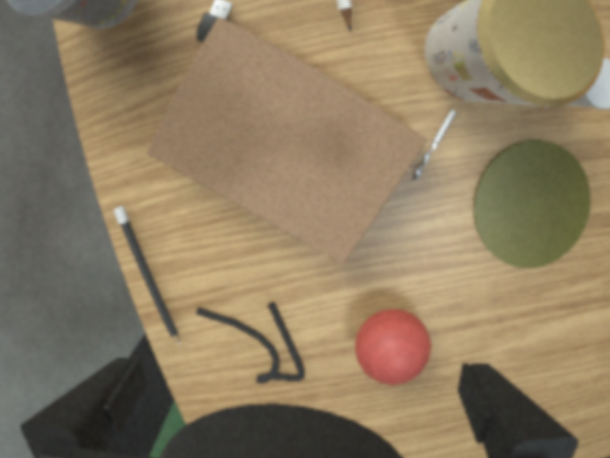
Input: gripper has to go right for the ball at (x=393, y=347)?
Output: yes
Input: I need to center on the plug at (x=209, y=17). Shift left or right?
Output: My answer: left.
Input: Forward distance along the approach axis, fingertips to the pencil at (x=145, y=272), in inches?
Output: Estimated 7.5 inches.
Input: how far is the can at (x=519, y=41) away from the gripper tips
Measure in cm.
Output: 16.4 centimetres away.
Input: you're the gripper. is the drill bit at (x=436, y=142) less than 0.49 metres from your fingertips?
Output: yes
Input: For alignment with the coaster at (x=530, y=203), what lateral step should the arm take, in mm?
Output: Roughly 159 millimetres right for the coaster at (x=530, y=203).
